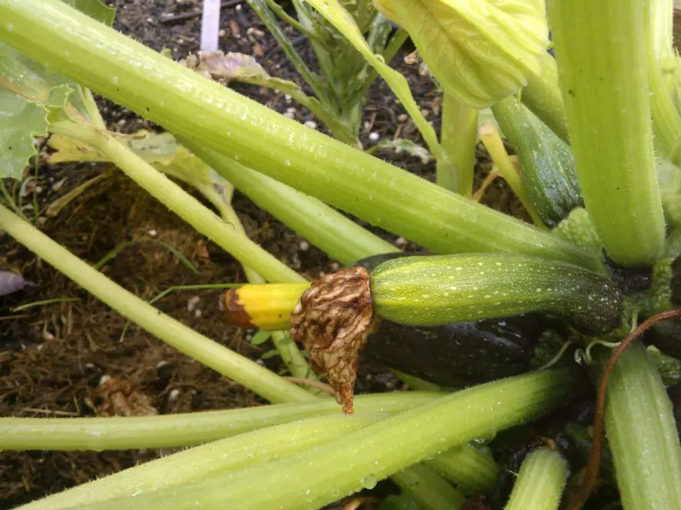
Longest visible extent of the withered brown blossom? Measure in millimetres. About 67 millimetres.
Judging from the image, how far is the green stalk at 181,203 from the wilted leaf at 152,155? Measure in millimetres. About 74 millimetres.
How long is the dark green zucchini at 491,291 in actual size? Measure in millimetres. About 123 millimetres.
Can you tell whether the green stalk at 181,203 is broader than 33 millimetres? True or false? False.
